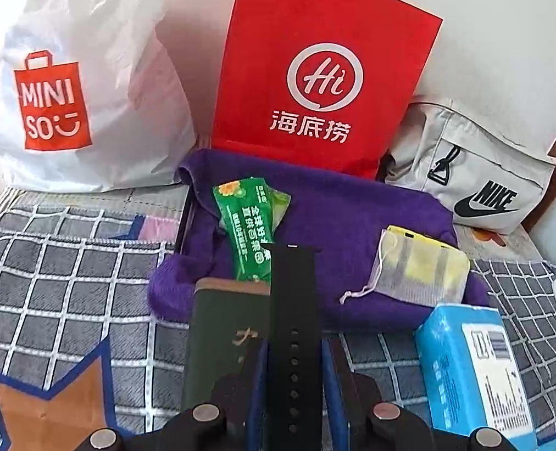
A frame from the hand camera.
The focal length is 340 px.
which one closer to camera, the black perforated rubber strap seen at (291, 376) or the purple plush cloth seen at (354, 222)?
the black perforated rubber strap
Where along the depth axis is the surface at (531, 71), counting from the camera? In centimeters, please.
45.7 cm
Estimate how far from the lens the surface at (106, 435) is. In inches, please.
2.3 in
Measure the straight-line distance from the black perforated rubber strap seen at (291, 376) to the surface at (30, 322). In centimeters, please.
25.6 cm
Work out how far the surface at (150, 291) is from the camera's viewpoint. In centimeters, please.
25.9 cm
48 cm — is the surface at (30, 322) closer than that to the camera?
yes
